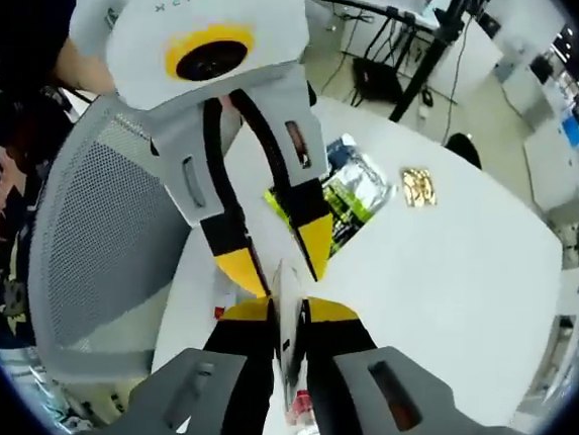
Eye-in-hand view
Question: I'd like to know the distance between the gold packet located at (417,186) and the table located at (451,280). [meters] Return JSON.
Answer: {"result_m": 0.163}

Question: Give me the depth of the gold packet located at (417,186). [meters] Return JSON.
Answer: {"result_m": 0.286}

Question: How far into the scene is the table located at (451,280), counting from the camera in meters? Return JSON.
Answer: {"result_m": 0.256}

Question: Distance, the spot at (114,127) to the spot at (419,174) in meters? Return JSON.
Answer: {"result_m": 0.453}

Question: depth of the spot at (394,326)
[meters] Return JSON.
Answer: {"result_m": 0.242}

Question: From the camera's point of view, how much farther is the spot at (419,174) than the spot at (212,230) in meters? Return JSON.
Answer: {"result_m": 0.182}

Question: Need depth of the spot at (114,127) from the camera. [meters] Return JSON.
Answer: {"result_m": 0.190}

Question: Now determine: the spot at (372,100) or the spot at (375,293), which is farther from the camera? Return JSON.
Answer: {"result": "spot at (372,100)"}

